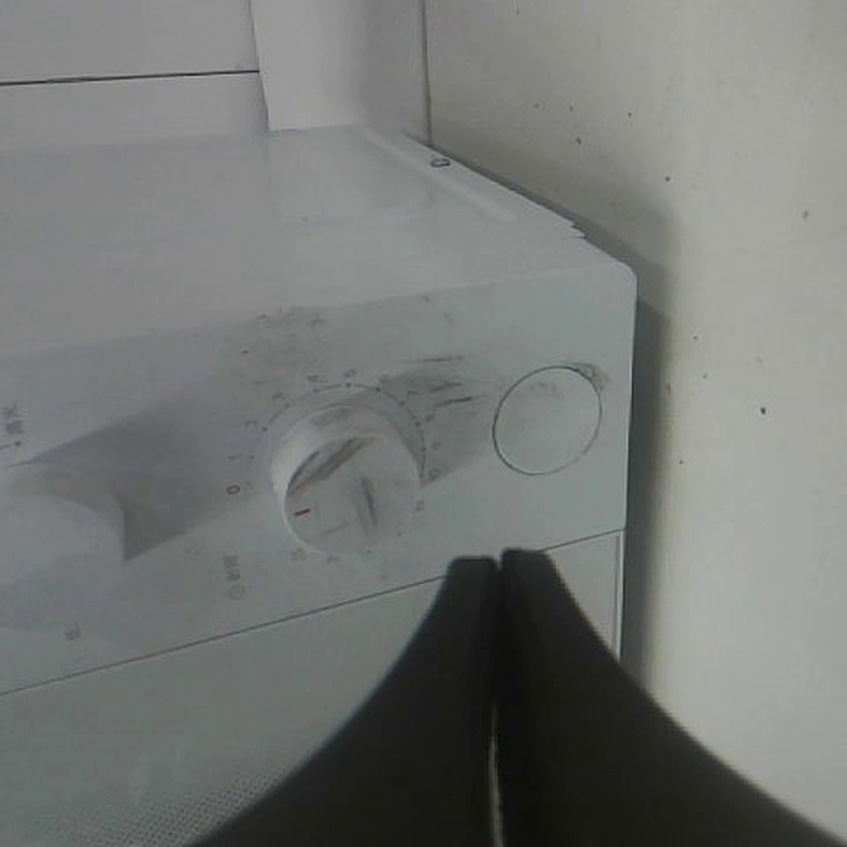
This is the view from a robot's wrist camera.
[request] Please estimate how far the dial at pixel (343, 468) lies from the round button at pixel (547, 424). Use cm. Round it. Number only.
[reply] 7
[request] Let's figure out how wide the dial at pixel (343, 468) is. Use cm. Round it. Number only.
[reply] 4
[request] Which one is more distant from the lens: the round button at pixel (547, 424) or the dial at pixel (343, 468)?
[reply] round button
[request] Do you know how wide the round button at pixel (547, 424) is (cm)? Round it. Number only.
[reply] 4
